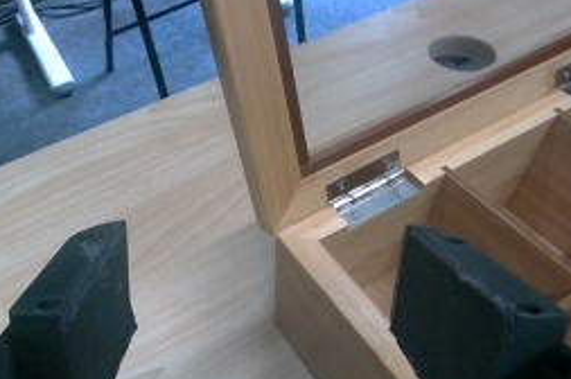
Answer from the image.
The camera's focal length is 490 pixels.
What's the distance from my viewpoint to the lid? 21.7 centimeters
Not the length, the width: how wide is the hinge at column 366, row 192? 2.1 centimeters
Could you work out the distance between the box at column 486, row 116 and the lid at column 407, row 80? 4.1 centimeters
